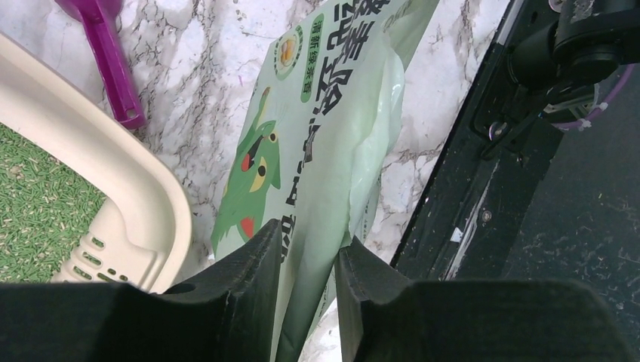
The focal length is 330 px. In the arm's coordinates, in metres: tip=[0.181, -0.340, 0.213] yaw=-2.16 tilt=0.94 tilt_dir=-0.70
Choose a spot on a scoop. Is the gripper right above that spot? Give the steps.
Scoop: pixel (100, 39)
Going straight down, the gripper lands at: (307, 226)
Gap right in the image ≈ -0.179 m
Gap up in the image ≈ 0.168 m
Image right, in the arm's axes = (cos(yaw), sin(yaw)) = (cos(-2.16), sin(-2.16)) = (-0.556, -0.831)
Image up, in the arm's axes = (-sin(yaw), cos(yaw)) = (0.831, -0.556)
Move = gap right * image right + gap up * image up = -0.179 * (-0.556, -0.831) + 0.168 * (0.831, -0.556) = (0.239, 0.055) m
New position = tip + move = (0.181, -0.340) + (0.239, 0.055) = (0.420, -0.285) m
Length of the move = sqrt(0.239^2 + 0.055^2) = 0.245 m
Lined up (within 0.02 m)? 0.245 >= 0.02, so no
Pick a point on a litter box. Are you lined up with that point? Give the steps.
Litter box: pixel (132, 250)
Going straight down, the gripper lands at: (307, 226)
Gap right in the image ≈ -0.114 m
Gap up in the image ≈ -0.024 m
Image right, in the arm's axes = (cos(yaw), sin(yaw)) = (cos(-2.16), sin(-2.16)) = (-0.556, -0.831)
Image up, in the arm's axes = (-sin(yaw), cos(yaw)) = (0.831, -0.556)
Move = gap right * image right + gap up * image up = -0.114 * (-0.556, -0.831) + (-0.024) * (0.831, -0.556) = (0.043, 0.108) m
New position = tip + move = (0.181, -0.340) + (0.043, 0.108) = (0.224, -0.232) m
Length of the move = sqrt(0.043^2 + 0.108^2) = 0.116 m
Lined up (within 0.02 m)? 0.116 >= 0.02, so no
